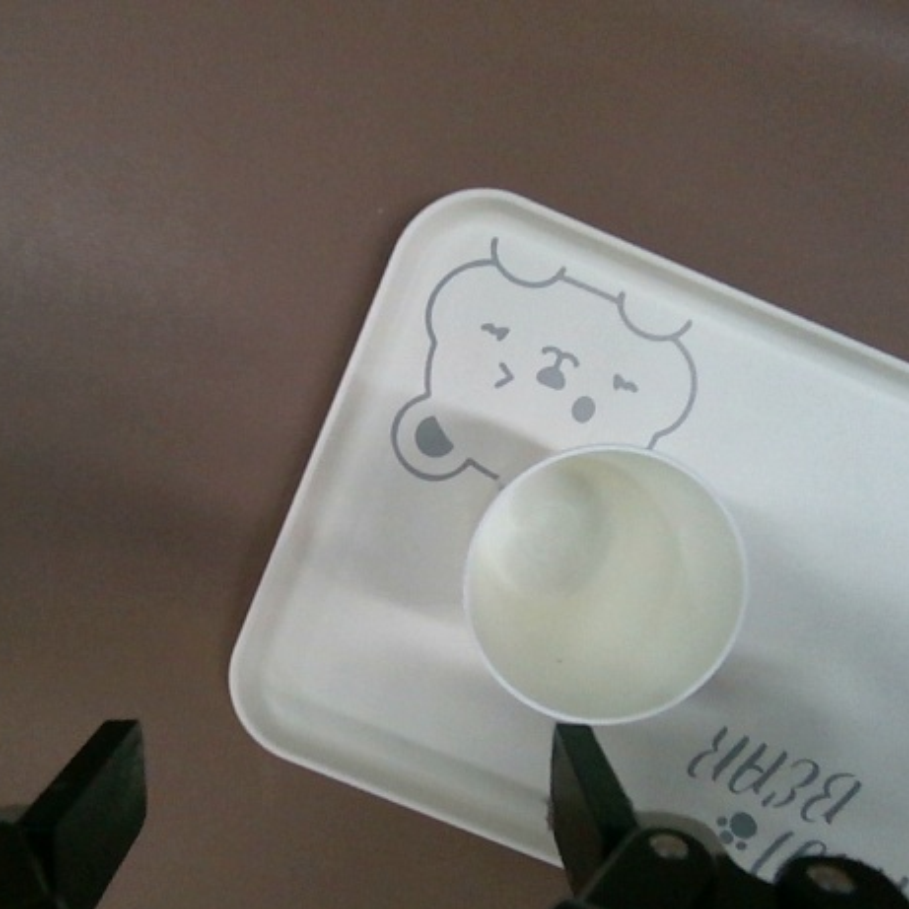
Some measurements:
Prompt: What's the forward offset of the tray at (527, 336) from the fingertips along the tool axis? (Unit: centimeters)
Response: 12.0 centimeters in the pointing direction.

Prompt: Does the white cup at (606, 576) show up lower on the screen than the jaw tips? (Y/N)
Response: N.

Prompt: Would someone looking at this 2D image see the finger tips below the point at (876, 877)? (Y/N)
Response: N.

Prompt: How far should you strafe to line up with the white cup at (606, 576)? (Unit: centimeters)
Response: 8.6 centimeters to the right, roughly.

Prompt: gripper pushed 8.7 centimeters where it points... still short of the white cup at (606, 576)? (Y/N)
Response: Y

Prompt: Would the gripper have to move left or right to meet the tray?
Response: Looks like right.

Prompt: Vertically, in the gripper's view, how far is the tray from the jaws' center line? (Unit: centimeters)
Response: Shift 10.4 centimeters up to line up.

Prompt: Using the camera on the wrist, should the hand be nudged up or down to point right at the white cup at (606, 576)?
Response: Up, in the camera frame.

